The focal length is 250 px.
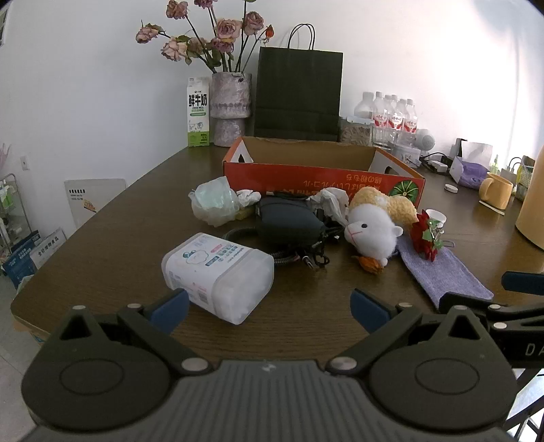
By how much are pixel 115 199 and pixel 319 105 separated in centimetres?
60.1

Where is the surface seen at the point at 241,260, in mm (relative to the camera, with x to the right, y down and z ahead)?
(-23, 28, 209)

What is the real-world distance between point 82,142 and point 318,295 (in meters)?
1.192

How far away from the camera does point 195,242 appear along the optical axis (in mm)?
230

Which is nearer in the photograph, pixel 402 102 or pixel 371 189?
pixel 371 189

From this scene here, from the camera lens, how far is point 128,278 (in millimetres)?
238

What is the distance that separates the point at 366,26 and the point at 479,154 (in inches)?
22.58

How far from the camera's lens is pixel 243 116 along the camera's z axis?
0.726m

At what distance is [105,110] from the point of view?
0.809 m

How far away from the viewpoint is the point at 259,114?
71.4 cm

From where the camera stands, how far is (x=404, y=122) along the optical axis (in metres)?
0.741

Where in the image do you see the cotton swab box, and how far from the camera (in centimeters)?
(217, 275), 19.1 centimeters

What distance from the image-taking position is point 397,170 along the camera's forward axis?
0.453m

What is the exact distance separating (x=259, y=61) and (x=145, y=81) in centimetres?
45.7

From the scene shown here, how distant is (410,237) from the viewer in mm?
289

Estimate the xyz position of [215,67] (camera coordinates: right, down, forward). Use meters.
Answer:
(-0.170, -0.505, 0.677)

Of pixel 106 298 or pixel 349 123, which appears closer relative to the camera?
pixel 106 298

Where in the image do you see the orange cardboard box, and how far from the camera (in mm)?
(322,170), 356 mm

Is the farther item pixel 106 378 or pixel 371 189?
pixel 371 189
